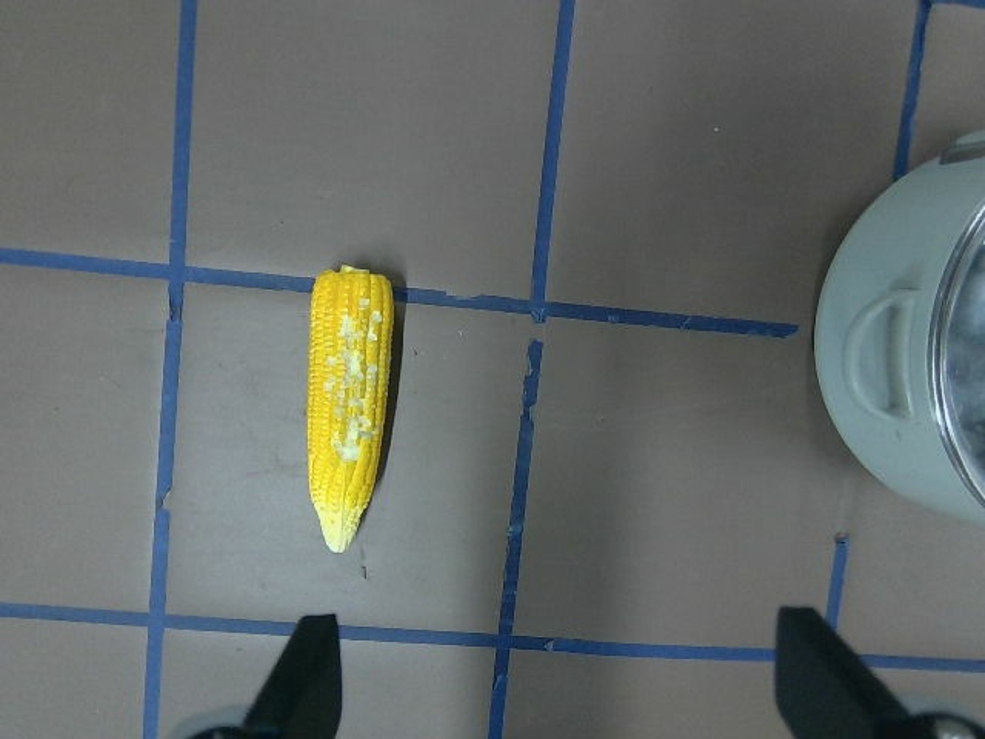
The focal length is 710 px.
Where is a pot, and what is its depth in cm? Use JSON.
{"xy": [901, 308], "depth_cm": 39.0}
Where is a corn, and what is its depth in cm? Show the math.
Pixel: (350, 299)
Endpoints: (341, 552), (353, 269)
Apparent span = √((353 − 341)² + (552 − 269)²) = 283 px
True span ≈ 18.9 cm
Distance from the camera = focal length × true span / apparent span = 710 × 18.9 / 283 = 47.4 cm
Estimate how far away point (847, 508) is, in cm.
51.6
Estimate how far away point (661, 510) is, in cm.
50.6
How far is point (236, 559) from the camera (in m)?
0.489
